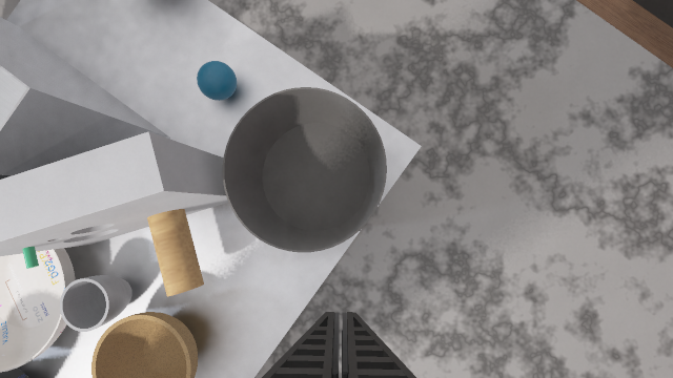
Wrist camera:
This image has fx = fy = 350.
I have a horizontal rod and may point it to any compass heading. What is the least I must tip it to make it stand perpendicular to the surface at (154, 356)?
90°.
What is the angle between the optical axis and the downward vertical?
6°.
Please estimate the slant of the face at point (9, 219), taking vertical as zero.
90°.
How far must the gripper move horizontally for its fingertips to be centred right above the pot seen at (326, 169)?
81 mm.
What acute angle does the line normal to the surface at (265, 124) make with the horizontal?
9°.
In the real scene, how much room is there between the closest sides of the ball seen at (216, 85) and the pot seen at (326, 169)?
55 mm.
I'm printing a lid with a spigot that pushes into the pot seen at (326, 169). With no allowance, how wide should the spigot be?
128 mm.
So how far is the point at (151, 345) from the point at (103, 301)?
68 mm.
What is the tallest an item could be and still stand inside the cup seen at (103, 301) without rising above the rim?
41 mm.
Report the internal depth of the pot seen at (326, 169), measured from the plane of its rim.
69 mm.
